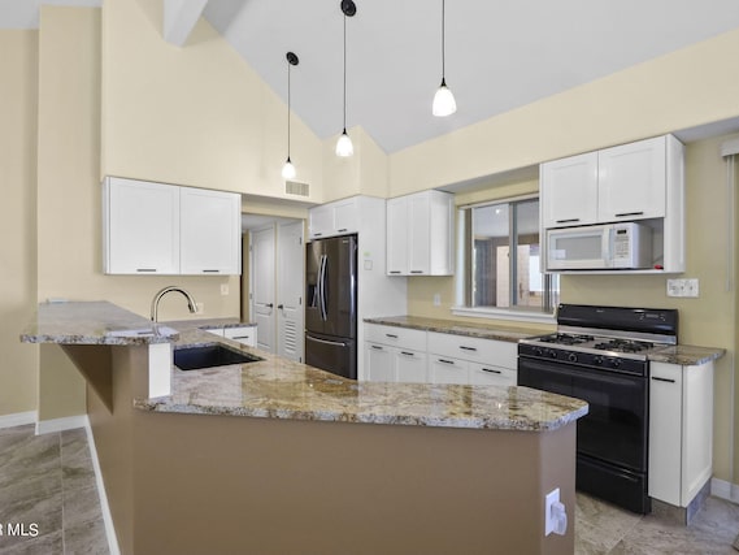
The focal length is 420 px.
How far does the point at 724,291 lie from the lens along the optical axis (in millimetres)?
2641

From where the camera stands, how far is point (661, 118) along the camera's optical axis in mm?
2645

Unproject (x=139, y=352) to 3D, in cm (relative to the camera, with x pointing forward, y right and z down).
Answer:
(141, -77, 25)

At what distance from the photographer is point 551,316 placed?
3.51 metres

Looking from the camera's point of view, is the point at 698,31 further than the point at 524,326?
No

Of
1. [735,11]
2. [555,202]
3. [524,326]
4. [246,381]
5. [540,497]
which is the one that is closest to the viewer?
[540,497]

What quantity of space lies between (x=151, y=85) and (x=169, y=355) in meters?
3.19

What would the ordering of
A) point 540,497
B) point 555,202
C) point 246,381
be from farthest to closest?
1. point 555,202
2. point 246,381
3. point 540,497

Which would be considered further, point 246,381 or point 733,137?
point 733,137

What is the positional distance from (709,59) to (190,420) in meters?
3.26

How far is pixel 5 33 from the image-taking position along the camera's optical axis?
3672 mm

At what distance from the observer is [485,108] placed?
3.53 metres

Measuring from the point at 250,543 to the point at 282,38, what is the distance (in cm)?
389

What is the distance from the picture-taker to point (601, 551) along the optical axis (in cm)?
213

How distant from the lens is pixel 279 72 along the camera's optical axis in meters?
4.21

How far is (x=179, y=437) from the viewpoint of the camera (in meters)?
1.42

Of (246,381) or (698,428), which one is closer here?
(246,381)

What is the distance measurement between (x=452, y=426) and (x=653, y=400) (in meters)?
1.81

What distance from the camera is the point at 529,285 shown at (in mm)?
3851

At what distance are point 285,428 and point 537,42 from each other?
2.93 metres

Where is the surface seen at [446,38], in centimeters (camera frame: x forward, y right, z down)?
(312, 56, -176)

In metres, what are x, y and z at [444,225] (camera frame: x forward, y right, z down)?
(4.27, 0.76, -0.52)

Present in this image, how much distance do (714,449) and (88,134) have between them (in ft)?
17.6
